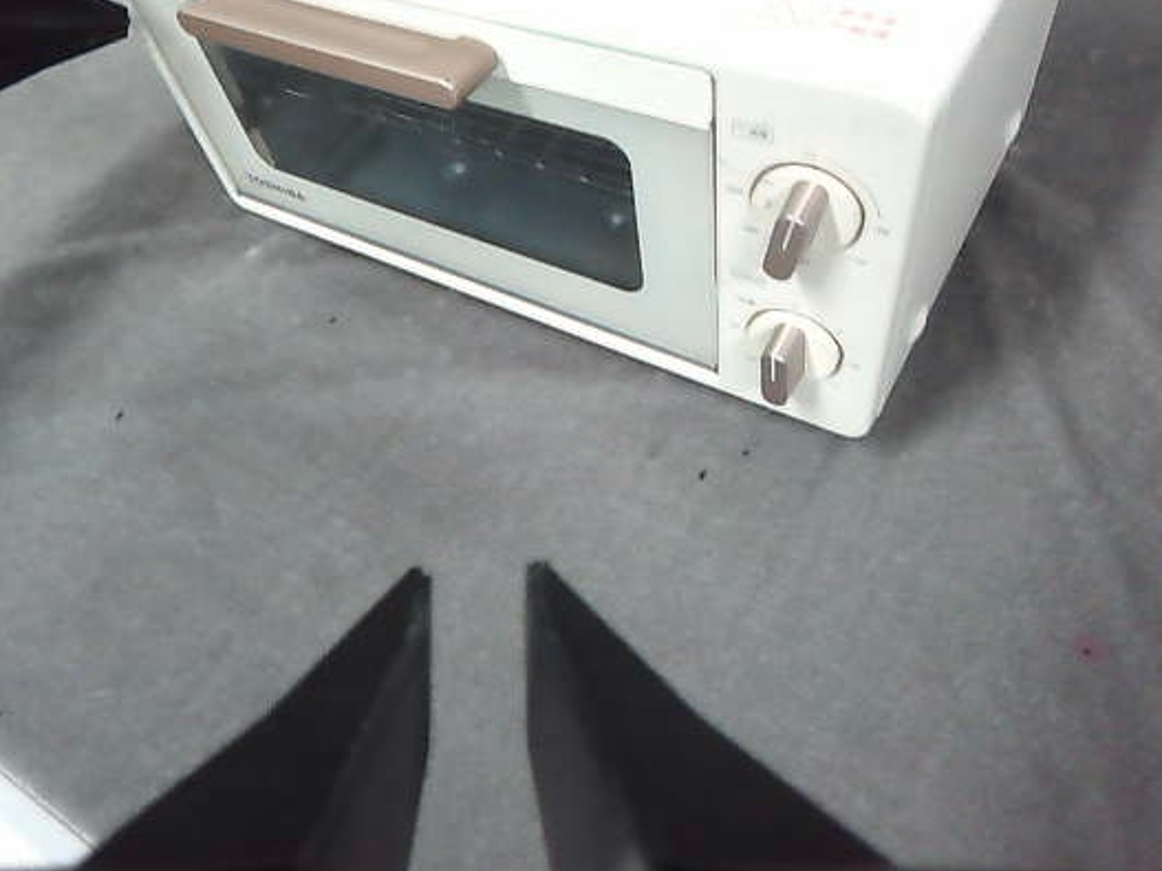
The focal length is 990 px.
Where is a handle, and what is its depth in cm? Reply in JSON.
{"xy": [424, 67], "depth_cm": 34.2}
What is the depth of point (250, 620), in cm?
44.6
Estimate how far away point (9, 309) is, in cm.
59.3
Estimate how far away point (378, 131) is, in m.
0.444
